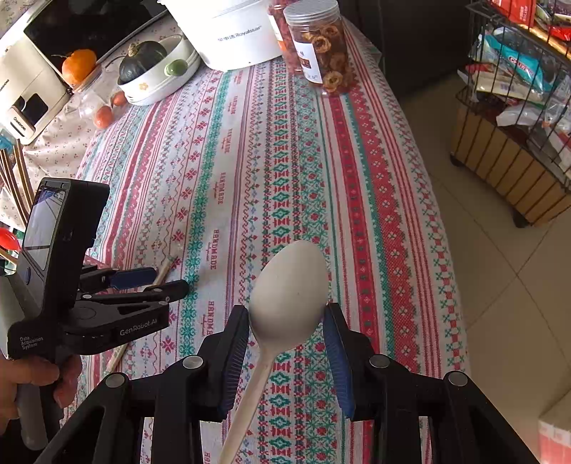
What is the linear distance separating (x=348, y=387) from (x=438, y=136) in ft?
2.306

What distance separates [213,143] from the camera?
317 mm

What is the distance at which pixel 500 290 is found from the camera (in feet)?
1.357

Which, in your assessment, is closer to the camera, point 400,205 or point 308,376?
point 308,376

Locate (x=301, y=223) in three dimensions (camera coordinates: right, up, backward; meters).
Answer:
(0.014, 0.015, -0.238)

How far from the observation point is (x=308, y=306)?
112 millimetres

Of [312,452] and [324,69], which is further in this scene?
[324,69]

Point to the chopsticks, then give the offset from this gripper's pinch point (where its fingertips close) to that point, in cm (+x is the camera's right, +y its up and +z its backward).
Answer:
[166,265], offset (-13.2, 0.9, -13.4)

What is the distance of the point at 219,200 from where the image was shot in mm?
278

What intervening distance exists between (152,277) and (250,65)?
0.345 meters

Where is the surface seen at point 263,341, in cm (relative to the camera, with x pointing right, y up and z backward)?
(-1.0, -4.7, -11.4)

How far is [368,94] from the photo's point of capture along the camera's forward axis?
11.03 inches

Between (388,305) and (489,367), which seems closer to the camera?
(388,305)

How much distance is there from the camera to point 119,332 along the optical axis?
132 mm

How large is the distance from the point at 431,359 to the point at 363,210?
13.7 cm

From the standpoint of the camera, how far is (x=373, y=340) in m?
0.178

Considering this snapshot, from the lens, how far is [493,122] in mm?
334

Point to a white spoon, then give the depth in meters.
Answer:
[288, 292], 0.111 meters

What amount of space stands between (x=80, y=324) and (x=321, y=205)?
0.700 feet

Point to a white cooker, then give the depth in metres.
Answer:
[228,32], 0.286 metres

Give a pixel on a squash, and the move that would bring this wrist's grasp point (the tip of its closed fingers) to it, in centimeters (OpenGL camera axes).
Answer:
(141, 61), offset (-26.4, 36.2, -21.2)
